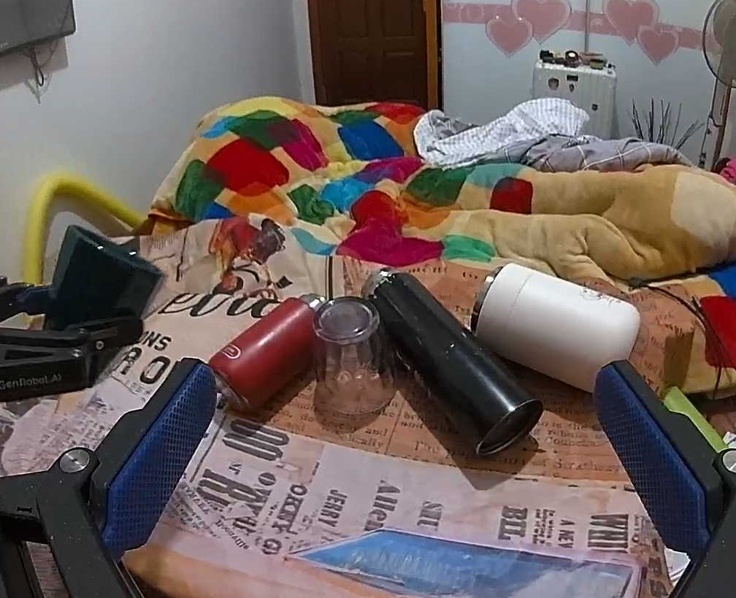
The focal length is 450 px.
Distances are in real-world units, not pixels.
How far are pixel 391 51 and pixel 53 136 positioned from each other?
2.08 meters

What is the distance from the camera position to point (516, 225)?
719 mm

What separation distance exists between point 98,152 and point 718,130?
2544 mm

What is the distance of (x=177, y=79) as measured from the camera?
65.09 inches

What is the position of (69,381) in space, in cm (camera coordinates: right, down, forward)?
(-13.3, 4.1, 16.8)

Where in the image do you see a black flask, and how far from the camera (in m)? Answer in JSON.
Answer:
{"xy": [451, 363], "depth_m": 0.339}

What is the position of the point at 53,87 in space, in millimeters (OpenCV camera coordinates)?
(-1037, -628, 1077)

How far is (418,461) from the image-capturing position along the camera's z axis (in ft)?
1.12

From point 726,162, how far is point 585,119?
2.050ft

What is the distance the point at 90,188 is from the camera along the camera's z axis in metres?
1.29

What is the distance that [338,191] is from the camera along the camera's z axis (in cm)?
92.4

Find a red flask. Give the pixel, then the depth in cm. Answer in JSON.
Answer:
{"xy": [268, 348], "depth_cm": 38.0}

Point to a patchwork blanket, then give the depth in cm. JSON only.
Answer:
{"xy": [415, 188], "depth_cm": 87.8}

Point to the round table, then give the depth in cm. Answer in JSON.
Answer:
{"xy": [415, 494], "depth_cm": 31.7}

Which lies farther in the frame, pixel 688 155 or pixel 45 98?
pixel 688 155

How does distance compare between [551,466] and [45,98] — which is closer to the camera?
[551,466]

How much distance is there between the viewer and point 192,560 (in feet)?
0.93

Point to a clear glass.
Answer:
(348, 363)

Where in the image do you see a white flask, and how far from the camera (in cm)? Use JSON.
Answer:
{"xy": [557, 326], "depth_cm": 33.7}

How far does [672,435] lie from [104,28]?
1.79m

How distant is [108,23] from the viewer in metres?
1.20

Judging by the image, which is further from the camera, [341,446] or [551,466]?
[341,446]

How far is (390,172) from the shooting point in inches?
36.23
